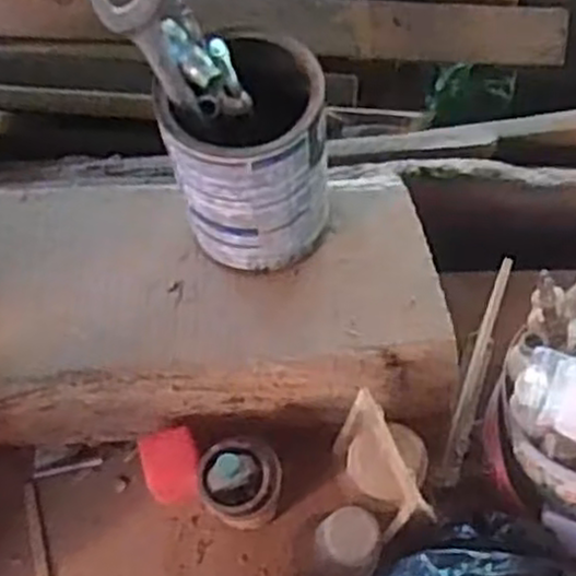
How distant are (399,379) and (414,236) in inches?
5.14

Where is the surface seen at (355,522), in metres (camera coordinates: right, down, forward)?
(0.053, 0.184, 0.638)

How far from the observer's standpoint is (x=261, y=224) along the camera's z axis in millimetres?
661

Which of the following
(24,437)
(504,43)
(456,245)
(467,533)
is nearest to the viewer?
(467,533)

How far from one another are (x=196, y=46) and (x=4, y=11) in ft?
2.209

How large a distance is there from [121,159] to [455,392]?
1.669 feet

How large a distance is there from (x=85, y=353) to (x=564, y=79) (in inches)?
46.39

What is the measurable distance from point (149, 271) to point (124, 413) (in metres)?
0.129

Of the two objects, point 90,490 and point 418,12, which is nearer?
point 90,490

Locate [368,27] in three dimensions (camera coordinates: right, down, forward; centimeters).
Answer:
(11.4, -36.4, 114.8)

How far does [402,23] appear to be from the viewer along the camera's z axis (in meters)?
1.139

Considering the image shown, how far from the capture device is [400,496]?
26.00 inches

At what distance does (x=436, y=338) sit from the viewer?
696 mm

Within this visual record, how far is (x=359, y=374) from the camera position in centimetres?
70.0

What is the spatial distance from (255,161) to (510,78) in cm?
112.8

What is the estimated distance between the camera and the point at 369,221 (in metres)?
0.748

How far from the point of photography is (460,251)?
89.0 cm

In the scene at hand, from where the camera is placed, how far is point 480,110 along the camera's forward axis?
1615 millimetres

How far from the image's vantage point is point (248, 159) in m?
0.596

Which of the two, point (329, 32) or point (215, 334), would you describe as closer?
point (215, 334)

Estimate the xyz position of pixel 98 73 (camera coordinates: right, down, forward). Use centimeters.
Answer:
(-27.6, -31.4, 122.3)

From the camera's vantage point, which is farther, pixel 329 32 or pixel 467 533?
pixel 329 32

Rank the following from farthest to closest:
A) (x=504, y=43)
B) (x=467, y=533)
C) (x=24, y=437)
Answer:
(x=504, y=43), (x=24, y=437), (x=467, y=533)
